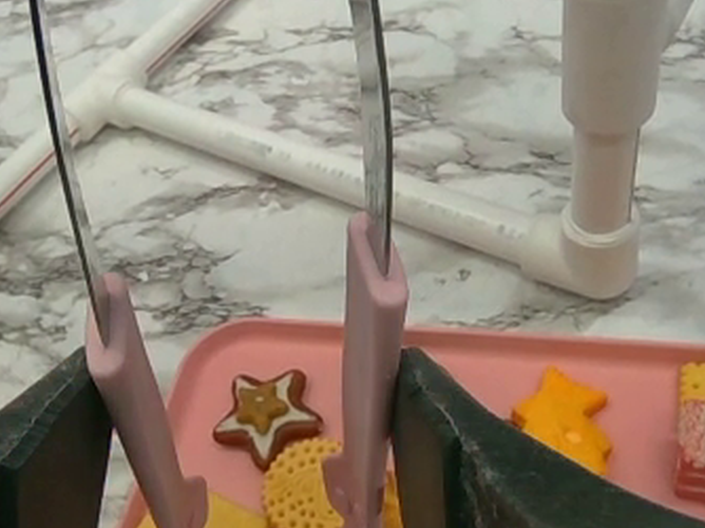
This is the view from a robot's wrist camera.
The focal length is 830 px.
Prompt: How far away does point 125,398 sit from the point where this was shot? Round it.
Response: 13 cm

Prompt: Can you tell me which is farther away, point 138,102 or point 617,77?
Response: Point 138,102

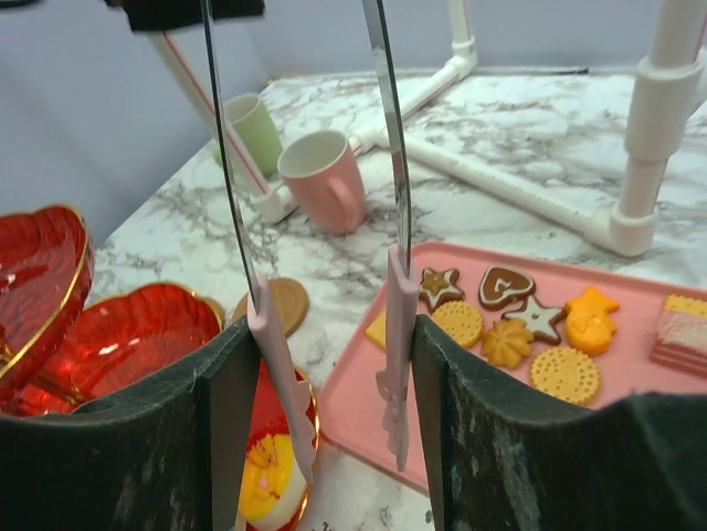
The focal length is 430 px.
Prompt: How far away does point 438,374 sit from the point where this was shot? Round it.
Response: 10 cm

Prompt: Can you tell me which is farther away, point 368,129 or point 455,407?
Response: Point 368,129

